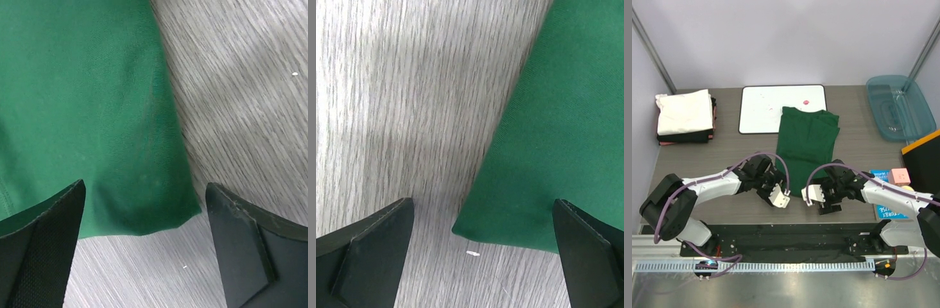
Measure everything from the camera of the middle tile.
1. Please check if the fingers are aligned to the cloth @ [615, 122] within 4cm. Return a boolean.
false
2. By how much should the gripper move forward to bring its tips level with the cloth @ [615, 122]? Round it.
about 4cm
